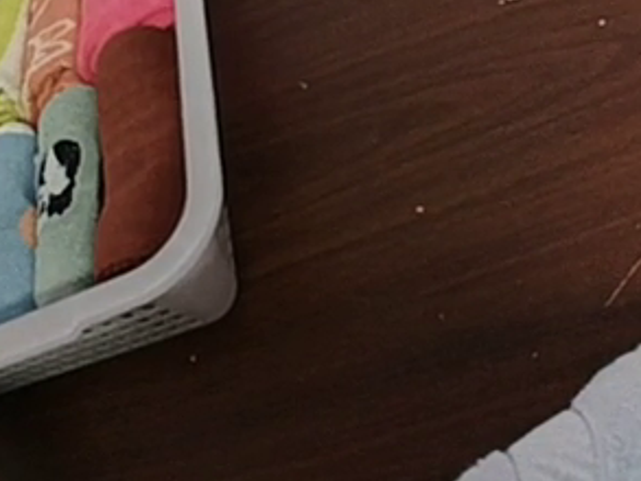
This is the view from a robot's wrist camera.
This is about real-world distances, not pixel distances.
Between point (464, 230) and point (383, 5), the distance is 16.0 centimeters.
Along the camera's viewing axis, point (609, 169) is 32.1 centimeters out.
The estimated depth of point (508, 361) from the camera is 29.7 centimeters.
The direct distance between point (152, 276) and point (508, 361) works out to 15.0 centimeters.
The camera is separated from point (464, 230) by 33.2 centimeters.
